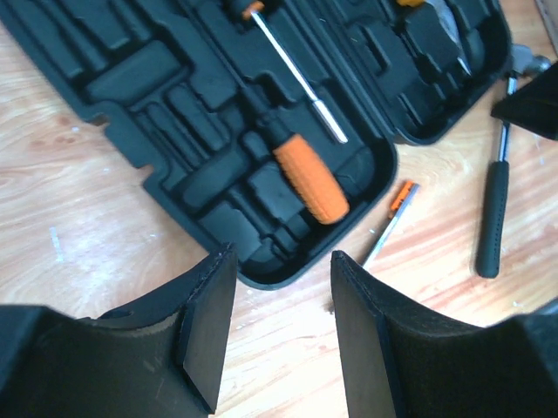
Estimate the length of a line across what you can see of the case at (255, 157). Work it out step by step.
Actual size ≈ 16.1 cm
Opposite edges: (255, 25), (255, 286)
Size in pixels = 286 - 25 = 261 px
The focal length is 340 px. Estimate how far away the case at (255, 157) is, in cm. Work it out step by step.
Depth = focal length · actual size / size in pixels = 340 · 16.1 / 261 = 21.0 cm
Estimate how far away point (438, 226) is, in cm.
29.9
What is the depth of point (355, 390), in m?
0.09
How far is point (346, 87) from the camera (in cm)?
22.7
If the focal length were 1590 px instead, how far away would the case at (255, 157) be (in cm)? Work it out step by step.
Depth = focal length · actual size / size in pixels = 1590 · 16.1 / 261 = 98.1 cm
